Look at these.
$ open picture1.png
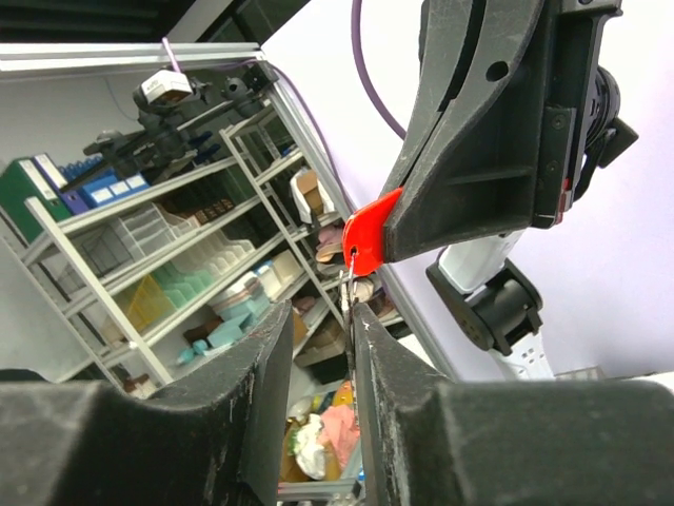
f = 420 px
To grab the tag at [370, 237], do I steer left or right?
Right.
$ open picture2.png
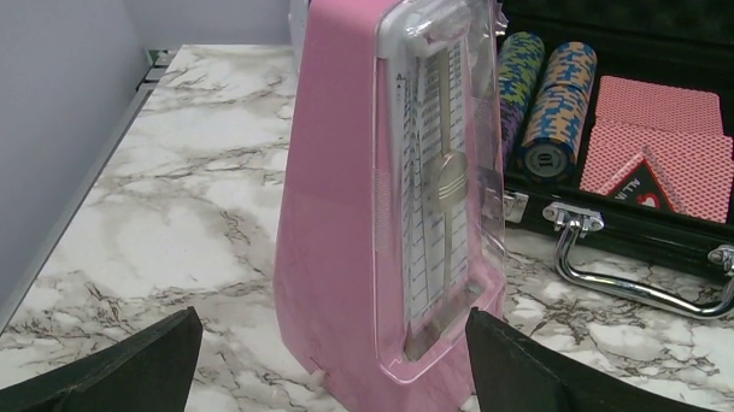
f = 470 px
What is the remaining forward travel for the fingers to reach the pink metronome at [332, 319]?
3.6 cm.
